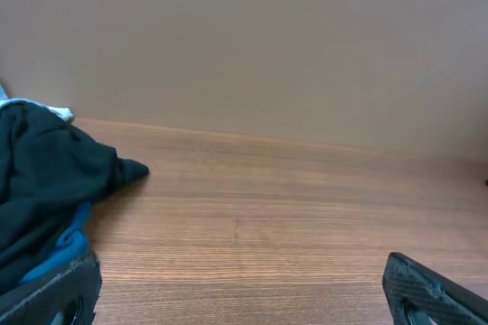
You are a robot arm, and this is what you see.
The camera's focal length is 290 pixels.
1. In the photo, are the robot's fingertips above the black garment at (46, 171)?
No
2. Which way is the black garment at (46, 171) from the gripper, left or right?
Left
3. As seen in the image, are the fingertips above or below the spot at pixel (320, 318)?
Above
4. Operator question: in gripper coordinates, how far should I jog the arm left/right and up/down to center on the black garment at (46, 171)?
202 mm to the left; 66 mm down
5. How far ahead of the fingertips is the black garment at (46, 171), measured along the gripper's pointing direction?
191 mm
